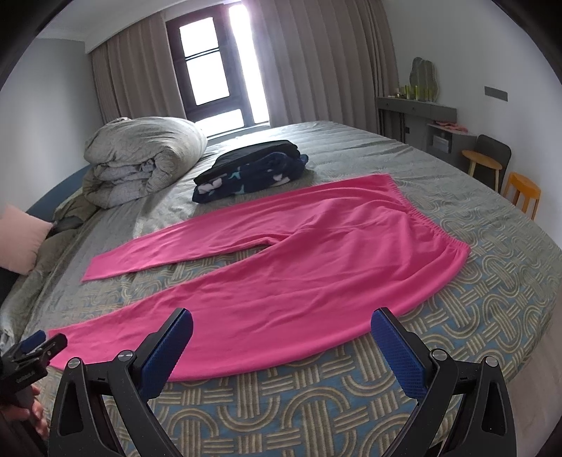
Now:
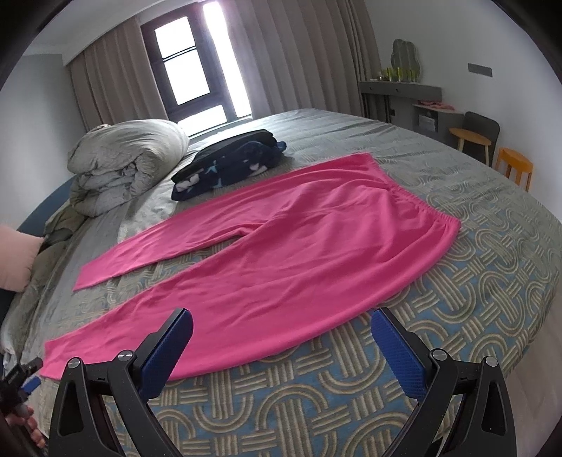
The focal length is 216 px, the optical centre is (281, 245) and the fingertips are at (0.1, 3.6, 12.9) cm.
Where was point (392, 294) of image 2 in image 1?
[407, 310]
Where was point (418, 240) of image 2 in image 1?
[432, 262]
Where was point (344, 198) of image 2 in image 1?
[365, 217]
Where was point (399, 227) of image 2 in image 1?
[416, 249]
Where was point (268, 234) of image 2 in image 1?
[294, 246]
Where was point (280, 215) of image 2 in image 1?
[306, 228]
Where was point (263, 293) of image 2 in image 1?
[289, 301]
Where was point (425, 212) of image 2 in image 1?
[439, 236]
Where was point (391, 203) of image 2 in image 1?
[409, 226]
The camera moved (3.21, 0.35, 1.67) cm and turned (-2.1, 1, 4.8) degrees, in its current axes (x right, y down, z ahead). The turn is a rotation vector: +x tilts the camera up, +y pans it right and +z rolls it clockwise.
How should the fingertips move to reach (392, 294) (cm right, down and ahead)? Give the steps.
Same point in image 1: (407, 310)
Lens distortion: too large to triangulate
Depth: about 19.7 cm
Right of the camera: about 11.3 cm
Down from the camera: about 5.0 cm
Offset = (right, down, depth) - fingertips = (11.3, 5.0, 19.7) - (0.1, 3.6, 12.9) = (11.2, 1.4, 6.8) cm
Between the fingers? no
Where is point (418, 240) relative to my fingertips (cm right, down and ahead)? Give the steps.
Same point in image 1: (432, 262)
Lens distortion: too large to triangulate
Depth: about 23.1 cm
Right of the camera: about 17.2 cm
Down from the camera: about -0.7 cm
Offset = (right, down, depth) - fingertips = (17.2, -0.7, 23.1) - (0.1, 3.6, 12.9) = (17.1, -4.3, 10.2) cm
Between the fingers? no
